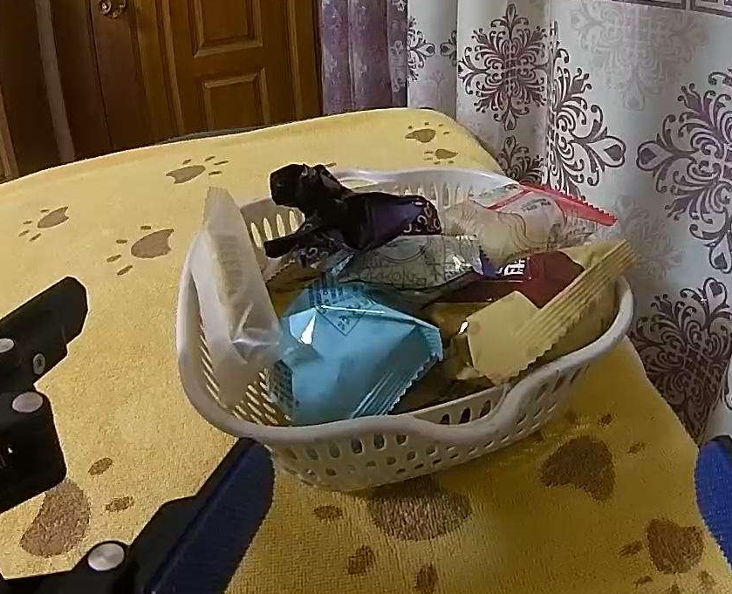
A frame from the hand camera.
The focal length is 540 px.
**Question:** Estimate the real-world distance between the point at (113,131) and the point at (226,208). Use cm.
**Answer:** Approx. 140.5 cm

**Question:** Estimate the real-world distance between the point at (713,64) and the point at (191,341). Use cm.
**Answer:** Approx. 31.8 cm

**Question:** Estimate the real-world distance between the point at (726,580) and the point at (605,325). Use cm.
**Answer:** Approx. 10.3 cm

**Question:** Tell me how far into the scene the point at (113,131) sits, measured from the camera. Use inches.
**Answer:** Approx. 53.8 in

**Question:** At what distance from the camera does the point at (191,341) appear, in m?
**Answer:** Approx. 0.188 m

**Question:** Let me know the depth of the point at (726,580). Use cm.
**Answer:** Approx. 13.2 cm

